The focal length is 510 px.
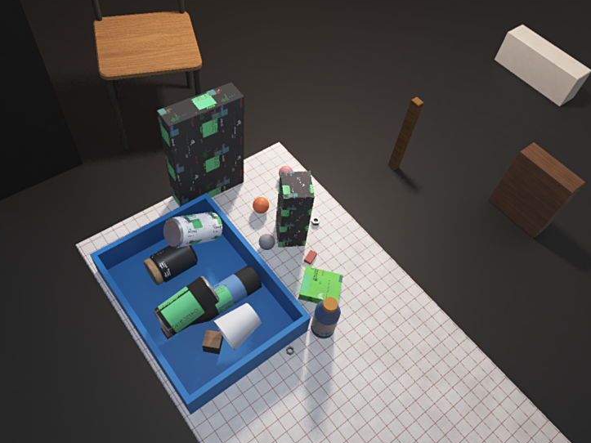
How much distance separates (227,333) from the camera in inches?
39.64

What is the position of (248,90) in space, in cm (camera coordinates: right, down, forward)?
(-26.1, -73.3, 286.6)

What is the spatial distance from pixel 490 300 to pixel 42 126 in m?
2.068

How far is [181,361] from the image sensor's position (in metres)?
1.068

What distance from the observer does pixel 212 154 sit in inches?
46.96

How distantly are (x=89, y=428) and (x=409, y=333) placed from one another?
50.09 inches

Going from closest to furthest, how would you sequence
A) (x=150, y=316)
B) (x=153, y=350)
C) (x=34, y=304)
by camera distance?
1. (x=153, y=350)
2. (x=150, y=316)
3. (x=34, y=304)

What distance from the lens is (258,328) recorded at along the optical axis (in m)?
1.125

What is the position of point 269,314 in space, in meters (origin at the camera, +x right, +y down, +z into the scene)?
(-0.059, 0.208, 1.146)

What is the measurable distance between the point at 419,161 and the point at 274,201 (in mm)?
1535

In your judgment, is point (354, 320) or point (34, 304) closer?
point (354, 320)

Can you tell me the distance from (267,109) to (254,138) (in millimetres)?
227

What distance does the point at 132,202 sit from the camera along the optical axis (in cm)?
236.6

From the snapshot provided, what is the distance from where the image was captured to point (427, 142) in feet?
9.035

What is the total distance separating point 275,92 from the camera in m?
2.873

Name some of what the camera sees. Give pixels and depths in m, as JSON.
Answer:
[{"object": "ball", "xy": [266, 241], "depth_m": 1.215}, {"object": "cup", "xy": [238, 324], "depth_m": 1.019}, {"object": "jar", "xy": [170, 263], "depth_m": 1.125}, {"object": "can", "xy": [192, 229], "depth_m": 1.103}]

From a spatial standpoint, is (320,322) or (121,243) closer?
(320,322)

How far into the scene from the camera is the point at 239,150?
1.247 meters
